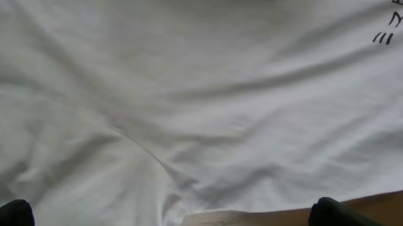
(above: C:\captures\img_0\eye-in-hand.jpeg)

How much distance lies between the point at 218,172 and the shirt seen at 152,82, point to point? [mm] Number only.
85
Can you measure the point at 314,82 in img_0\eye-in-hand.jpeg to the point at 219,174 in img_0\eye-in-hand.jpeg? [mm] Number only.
98
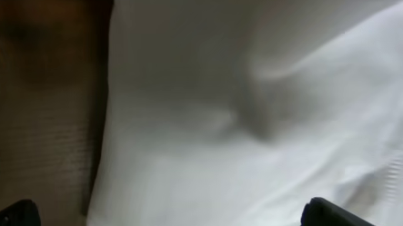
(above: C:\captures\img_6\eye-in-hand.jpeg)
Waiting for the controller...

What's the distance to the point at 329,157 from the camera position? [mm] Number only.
200
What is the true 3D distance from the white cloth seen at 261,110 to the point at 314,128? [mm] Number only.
39
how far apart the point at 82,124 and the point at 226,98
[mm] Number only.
81
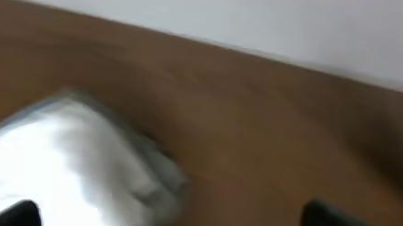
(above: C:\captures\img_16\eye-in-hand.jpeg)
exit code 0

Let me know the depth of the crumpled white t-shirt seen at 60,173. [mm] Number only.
389
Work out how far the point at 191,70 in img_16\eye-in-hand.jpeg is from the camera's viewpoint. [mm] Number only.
690
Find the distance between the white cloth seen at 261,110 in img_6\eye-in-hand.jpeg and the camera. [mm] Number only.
171
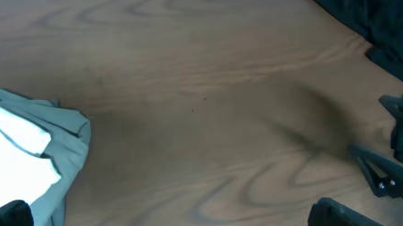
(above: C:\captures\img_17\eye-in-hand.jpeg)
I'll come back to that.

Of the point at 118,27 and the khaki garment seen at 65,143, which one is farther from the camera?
point at 118,27
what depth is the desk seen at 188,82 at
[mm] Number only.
611
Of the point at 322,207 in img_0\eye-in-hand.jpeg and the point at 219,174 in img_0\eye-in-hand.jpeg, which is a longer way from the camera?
point at 219,174 in img_0\eye-in-hand.jpeg
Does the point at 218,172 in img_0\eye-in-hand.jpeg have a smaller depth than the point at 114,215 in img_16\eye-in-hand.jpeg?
yes
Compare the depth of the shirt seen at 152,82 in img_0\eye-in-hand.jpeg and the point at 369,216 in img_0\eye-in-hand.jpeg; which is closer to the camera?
shirt seen at 152,82 in img_0\eye-in-hand.jpeg
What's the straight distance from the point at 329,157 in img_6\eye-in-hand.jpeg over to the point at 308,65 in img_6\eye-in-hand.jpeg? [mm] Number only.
65
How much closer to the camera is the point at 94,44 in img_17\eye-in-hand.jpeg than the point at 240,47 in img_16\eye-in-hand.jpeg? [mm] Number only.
158
